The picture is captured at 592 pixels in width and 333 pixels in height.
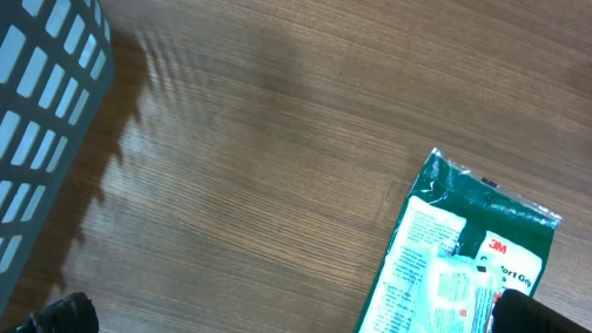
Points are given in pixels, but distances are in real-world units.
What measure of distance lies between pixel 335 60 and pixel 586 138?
0.252 meters

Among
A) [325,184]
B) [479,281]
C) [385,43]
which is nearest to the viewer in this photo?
[479,281]

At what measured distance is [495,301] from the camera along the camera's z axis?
0.286 meters

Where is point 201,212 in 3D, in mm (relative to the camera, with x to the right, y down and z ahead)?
(-78, 39, 314)

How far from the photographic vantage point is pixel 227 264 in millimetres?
310

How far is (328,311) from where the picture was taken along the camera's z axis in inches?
12.27

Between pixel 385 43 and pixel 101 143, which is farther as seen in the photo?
pixel 385 43

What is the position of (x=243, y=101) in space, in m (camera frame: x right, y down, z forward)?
(-0.046, -0.056, 0.333)

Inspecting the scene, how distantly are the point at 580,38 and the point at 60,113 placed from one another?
46.2cm

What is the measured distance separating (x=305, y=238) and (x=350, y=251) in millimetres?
40

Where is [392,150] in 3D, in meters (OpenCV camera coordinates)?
(0.086, -0.014, 0.340)

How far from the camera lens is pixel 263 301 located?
30.8 centimetres

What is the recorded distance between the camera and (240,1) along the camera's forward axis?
0.348 meters

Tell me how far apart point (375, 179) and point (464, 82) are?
0.128 meters

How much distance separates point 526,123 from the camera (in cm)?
35.7

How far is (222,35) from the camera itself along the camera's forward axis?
1.119ft

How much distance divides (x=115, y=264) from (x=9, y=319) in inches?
3.44

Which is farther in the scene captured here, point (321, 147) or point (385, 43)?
point (385, 43)

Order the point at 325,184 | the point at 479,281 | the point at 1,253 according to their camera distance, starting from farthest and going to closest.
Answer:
1. the point at 325,184
2. the point at 479,281
3. the point at 1,253

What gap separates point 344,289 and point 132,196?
0.192m

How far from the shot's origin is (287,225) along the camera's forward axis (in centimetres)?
32.0

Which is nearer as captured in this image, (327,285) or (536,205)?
(327,285)

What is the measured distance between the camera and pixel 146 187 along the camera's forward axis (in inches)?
12.34
